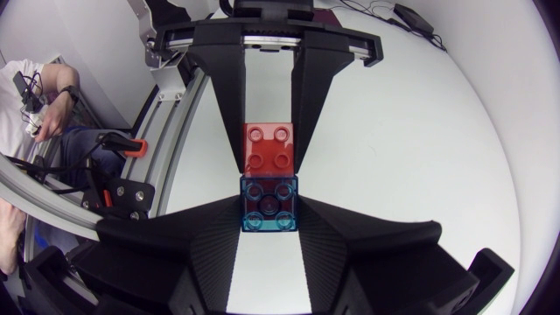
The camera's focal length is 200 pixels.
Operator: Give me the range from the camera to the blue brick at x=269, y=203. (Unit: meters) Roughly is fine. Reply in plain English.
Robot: From the viewpoint of this photo, the blue brick at x=269, y=203 is 0.11 meters away.
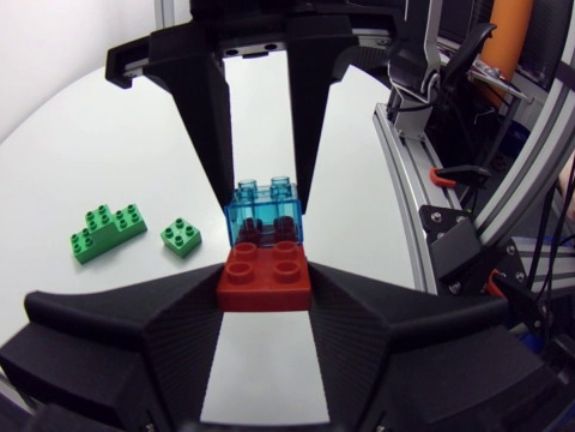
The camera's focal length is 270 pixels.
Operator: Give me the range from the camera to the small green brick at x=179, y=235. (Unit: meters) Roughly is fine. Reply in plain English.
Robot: From the viewpoint of this photo, the small green brick at x=179, y=235 is 0.26 meters away.
